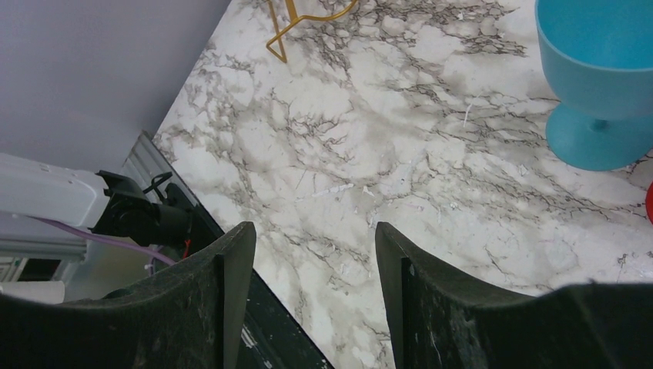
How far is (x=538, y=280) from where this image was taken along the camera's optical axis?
0.916ft

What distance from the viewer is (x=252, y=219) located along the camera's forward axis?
47.7 cm

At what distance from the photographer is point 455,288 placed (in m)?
0.07

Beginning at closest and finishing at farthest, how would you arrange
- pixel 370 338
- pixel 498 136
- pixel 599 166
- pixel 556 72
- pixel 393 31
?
pixel 556 72 → pixel 599 166 → pixel 498 136 → pixel 370 338 → pixel 393 31

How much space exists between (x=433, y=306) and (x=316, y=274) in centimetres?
34.4

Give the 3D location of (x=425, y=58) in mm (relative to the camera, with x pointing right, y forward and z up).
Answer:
(113, 386, 148)

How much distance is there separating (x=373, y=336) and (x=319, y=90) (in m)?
0.32

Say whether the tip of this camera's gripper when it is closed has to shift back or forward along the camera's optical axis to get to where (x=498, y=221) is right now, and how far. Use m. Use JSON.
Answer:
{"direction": "forward", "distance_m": 0.157}

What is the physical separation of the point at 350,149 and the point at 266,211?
0.485 ft

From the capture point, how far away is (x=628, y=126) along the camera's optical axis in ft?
0.88

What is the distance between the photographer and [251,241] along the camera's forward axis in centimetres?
13.9

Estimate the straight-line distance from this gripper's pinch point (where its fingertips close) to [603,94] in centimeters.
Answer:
15.8

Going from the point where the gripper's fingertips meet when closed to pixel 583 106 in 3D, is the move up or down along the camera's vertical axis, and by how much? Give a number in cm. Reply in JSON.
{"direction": "up", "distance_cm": 6.4}

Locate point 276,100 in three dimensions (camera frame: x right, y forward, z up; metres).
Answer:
(-0.079, 0.508, 0.131)

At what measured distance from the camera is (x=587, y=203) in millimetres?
273

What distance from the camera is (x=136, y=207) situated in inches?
17.46

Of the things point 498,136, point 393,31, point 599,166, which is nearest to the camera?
point 599,166

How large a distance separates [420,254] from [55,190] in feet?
1.39

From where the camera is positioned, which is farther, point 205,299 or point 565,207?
point 565,207

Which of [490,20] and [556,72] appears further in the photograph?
[490,20]

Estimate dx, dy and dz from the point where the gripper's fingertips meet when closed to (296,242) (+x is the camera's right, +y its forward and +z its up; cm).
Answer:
(-3.6, 27.6, -5.2)

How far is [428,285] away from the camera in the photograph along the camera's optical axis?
77 mm

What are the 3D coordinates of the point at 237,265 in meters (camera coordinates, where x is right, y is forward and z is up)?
(-0.031, 0.116, -0.028)

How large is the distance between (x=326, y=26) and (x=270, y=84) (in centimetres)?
12.1

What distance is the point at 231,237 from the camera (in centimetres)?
12.0

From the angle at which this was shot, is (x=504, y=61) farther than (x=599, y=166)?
Yes

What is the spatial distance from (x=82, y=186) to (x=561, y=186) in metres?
0.50
